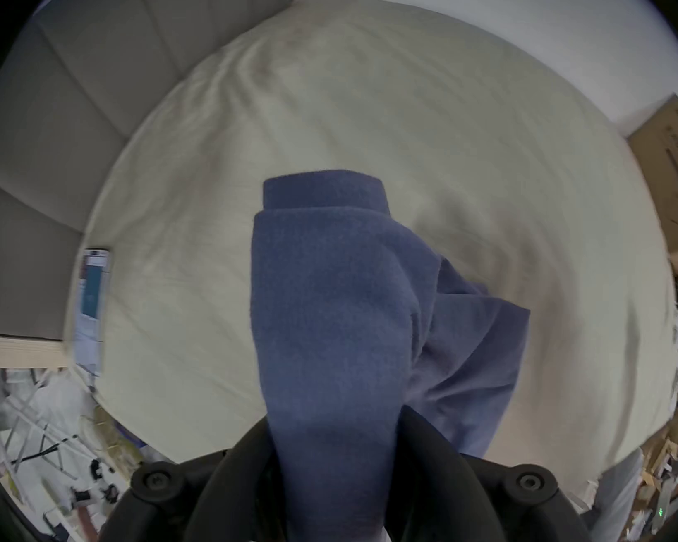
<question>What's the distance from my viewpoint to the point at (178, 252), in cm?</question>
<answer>19.0 cm</answer>
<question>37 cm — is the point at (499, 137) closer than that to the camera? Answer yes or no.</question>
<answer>Yes</answer>
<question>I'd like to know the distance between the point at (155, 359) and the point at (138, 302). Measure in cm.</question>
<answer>6.1 cm</answer>
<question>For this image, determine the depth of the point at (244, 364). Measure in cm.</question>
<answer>16.9 cm</answer>
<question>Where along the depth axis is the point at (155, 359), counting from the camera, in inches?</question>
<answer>6.6 in</answer>
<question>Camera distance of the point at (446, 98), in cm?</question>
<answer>24.9 cm</answer>
